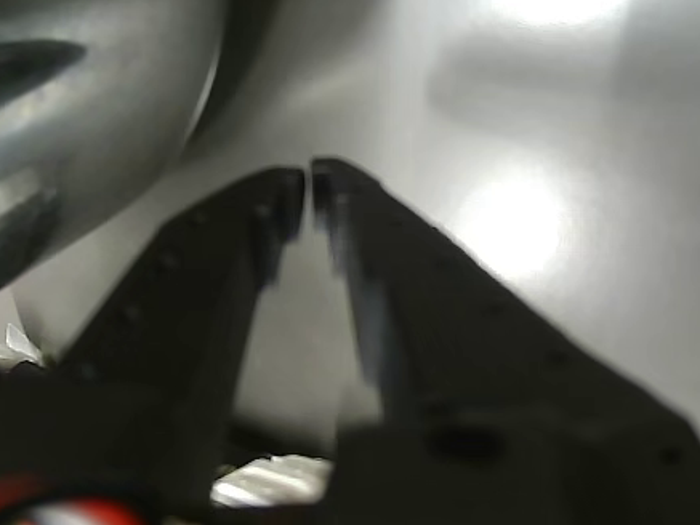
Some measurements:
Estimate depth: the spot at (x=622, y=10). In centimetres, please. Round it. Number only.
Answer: 11
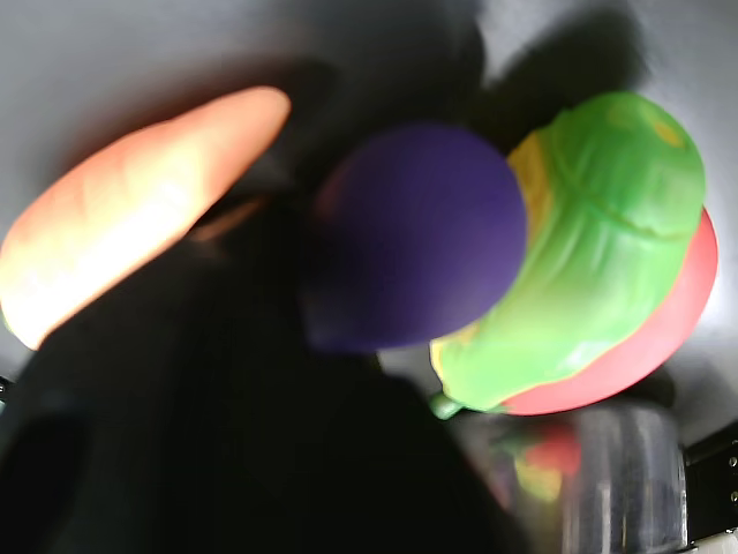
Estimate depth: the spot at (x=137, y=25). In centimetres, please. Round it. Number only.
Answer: 10
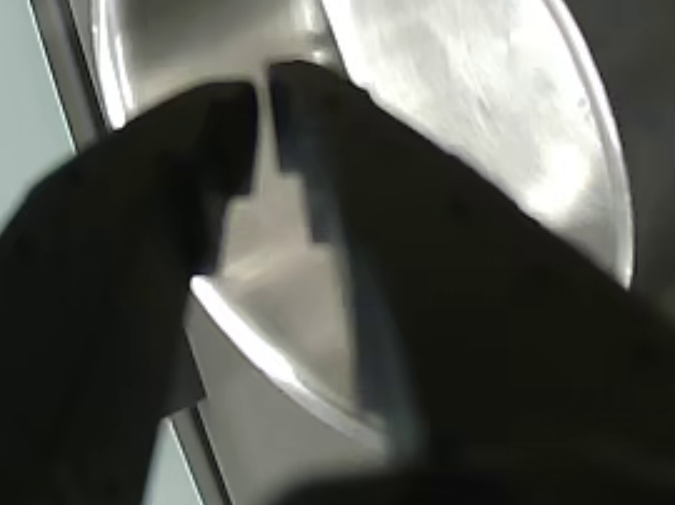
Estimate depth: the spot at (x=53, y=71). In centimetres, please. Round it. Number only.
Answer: 62
